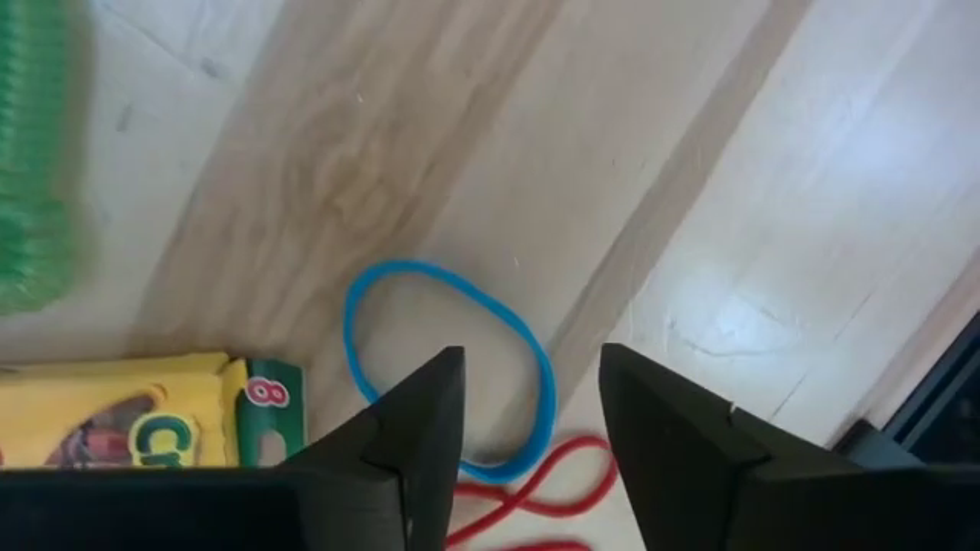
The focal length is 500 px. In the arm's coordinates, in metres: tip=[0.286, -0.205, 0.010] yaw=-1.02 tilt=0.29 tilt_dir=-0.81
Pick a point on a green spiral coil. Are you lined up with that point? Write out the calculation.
Green spiral coil: at (35, 228)
Spot straight below the gripper: (509, 331)
Offset right in the picture ≈ -0.095 m
Offset up in the picture ≈ 0.033 m
Picture right, in the arm's axes = (cos(yaw), sin(yaw)) = (cos(-1.02), sin(-1.02)) = (0.523, -0.852)
Picture up, in the arm's axes = (-sin(yaw), cos(yaw)) = (0.852, 0.523)
Move = offset right × picture right + offset up × picture up = -0.095 × (0.523, -0.852) + 0.033 × (0.852, 0.523) = (-0.022, 0.098) m
Goal = tip + move = (0.286, -0.205) + (-0.022, 0.098) = (0.264, -0.107) m
Distance to move = √((-0.022)² + 0.098²) = 0.100 m
Lined up (within 0.02 m)? 0.100 ≥ 0.02, so no
